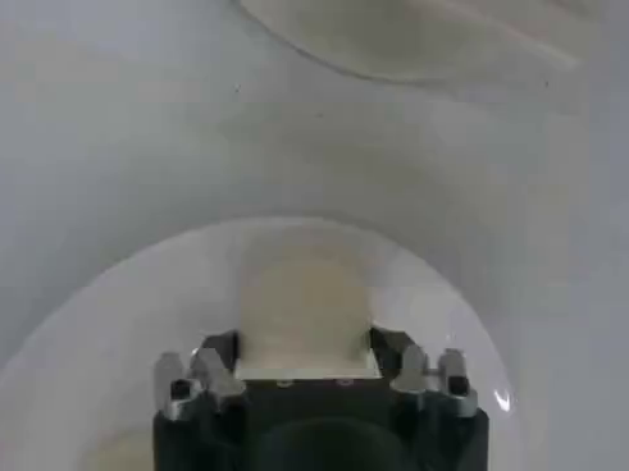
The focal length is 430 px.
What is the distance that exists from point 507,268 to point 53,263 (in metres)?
0.270

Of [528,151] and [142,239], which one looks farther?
[528,151]

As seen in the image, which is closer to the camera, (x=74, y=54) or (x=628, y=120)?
(x=74, y=54)

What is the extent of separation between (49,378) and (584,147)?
1.182 ft

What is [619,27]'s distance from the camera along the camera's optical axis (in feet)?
1.066

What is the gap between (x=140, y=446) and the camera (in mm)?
209

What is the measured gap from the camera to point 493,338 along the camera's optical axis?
27.9 centimetres

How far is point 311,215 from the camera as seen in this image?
248 millimetres

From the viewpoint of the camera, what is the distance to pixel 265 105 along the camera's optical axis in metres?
0.243

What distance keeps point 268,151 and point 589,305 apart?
24.7 cm

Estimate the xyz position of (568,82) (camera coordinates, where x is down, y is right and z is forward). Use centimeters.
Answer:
(-10.7, 17.7, 30.8)

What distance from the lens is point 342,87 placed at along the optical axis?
25.8cm

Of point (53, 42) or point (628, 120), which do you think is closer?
point (53, 42)

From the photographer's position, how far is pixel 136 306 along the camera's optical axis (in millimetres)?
206

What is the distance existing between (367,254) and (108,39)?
180mm

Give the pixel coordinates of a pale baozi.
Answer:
(304, 305)

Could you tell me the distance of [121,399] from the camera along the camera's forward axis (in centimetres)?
20.6

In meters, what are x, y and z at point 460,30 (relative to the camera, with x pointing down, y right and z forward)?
(-0.129, 0.091, 0.274)
